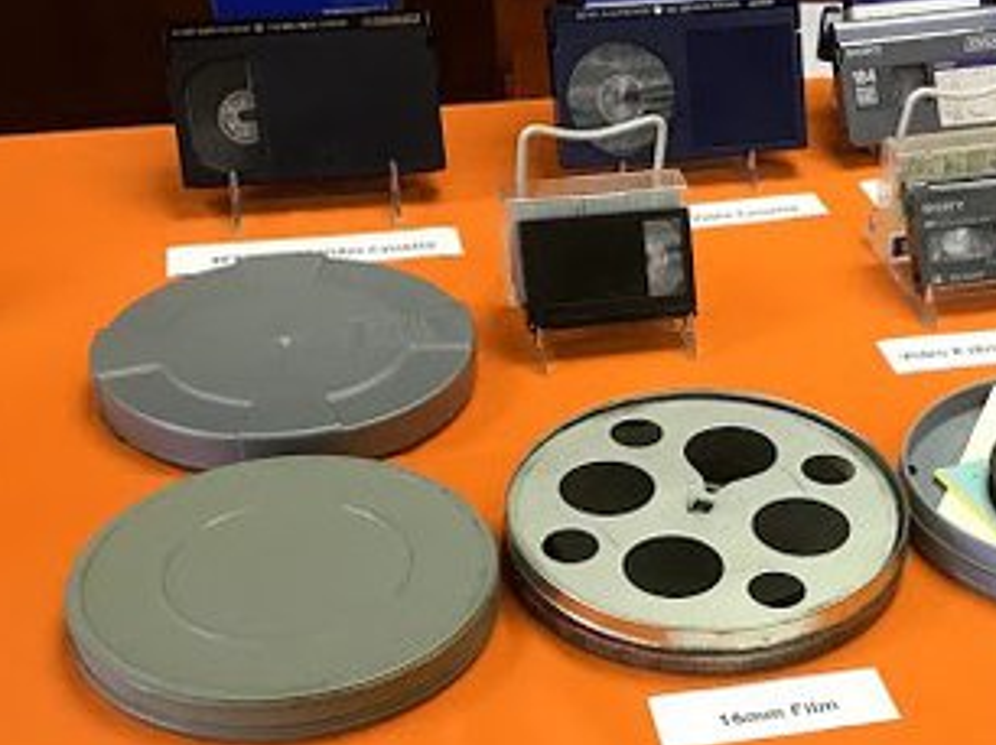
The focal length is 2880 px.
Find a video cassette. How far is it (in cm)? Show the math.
Pixel: (304, 99)
Edge pixels: (174, 102), (437, 95)
Size in the image = sqrt((437 - 174)^2 + (102 - 95)^2) = 263 px
Real size: about 14.6 cm
Depth = focal length * real size / size in the image = 2880 * 14.6 / 263 = 159.9 cm
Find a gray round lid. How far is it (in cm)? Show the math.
Pixel: (284, 596)
Edge pixels: (66, 623), (496, 570)
Size in the image = sqrt((496 - 66)^2 + (623 - 570)^2) = 433 px
Real size: about 18.4 cm
Depth = focal length * real size / size in the image = 2880 * 18.4 / 433 = 122.4 cm
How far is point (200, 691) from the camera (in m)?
1.171
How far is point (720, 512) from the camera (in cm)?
127.7
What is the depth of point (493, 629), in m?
1.252
